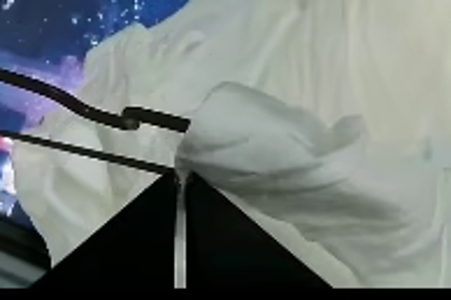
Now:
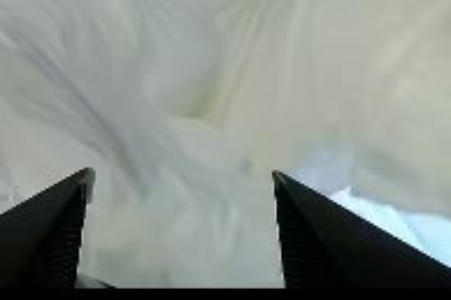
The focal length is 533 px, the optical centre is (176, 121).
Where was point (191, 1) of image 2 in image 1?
[215, 47]
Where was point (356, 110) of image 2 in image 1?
[442, 110]
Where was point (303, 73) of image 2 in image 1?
[373, 89]
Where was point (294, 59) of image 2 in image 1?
[357, 78]
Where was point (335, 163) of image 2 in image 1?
[438, 166]
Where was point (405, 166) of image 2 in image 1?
out of view
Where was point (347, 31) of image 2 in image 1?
[402, 35]
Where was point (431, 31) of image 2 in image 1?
out of view
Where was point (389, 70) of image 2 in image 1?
out of view
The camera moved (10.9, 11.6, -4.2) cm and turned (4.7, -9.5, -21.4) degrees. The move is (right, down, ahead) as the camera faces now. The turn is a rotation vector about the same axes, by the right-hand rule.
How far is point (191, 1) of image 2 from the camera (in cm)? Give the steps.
In image 1: (215, 47)
Lens distortion: small
Corrected for the turn = (215, 47) rotated by (-4.7, 9.5, 21.4) degrees = (320, 125)
Disparity in x = 320 − 191 = 129 px
Pixels from centre = 320 − 176 = 144 px
Depth = (focal length × move right − pixels from centre × move ahead) ÷ disparity = (533 × 10.9 − 144 × (-4.2)) ÷ 129 = (5809.7 − (-604.8)) ÷ 129 = 6414.5 ÷ 129 = 49.7 cm
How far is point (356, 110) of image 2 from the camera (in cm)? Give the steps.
In image 1: (442, 110)
Lens distortion: small
Corrected for the turn = (442, 110) rotated by (-4.7, 9.5, 21.4) degrees = (540, 281)
Disparity in x = 540 − 356 = 184 px
Pixels from centre = 540 − 176 = 364 px
Depth = (focal length × move right − pixels from centre × move ahead) ÷ disparity = (533 × 10.9 − 364 × (-4.2)) ÷ 184 = (5809.7 − (-1528.8)) ÷ 184 = 7338.5 ÷ 184 = 39.9 cm
